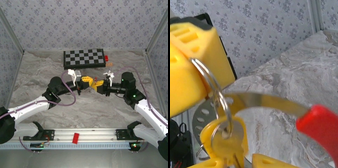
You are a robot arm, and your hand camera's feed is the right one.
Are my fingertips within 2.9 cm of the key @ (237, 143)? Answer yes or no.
Yes

